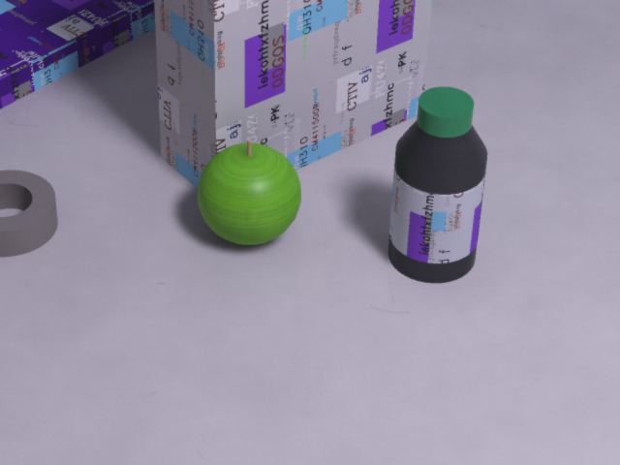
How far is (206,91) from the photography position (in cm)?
89.8

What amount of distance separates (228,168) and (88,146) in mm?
140

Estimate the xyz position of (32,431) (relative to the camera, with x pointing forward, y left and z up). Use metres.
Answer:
(0.795, 0.141, -0.101)

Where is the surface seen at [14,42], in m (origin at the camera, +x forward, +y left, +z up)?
(1.038, 0.197, 0.126)

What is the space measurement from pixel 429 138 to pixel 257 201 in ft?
0.347

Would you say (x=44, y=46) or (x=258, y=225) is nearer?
(x=258, y=225)

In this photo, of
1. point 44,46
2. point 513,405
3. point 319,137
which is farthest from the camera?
point 44,46

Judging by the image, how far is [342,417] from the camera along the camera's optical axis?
80.8cm

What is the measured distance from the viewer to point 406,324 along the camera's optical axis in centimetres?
86.5

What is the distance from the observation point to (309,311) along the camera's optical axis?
87.1 centimetres

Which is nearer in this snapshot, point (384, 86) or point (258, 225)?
point (258, 225)

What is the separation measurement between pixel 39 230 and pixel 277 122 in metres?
0.155

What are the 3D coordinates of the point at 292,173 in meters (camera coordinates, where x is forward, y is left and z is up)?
(0.895, 0.010, 0.034)

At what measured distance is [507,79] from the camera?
105.8 cm

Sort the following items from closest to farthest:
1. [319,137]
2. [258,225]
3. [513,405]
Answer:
[513,405], [258,225], [319,137]

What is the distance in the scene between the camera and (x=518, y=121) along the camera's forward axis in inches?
40.15

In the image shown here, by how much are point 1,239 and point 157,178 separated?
0.374ft

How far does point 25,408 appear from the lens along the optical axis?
0.808 metres

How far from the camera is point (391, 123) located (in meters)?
1.008

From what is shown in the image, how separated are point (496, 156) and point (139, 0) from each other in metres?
0.278

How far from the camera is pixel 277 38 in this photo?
90.0cm

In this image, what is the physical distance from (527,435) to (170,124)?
0.984ft

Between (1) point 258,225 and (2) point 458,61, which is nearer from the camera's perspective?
(1) point 258,225
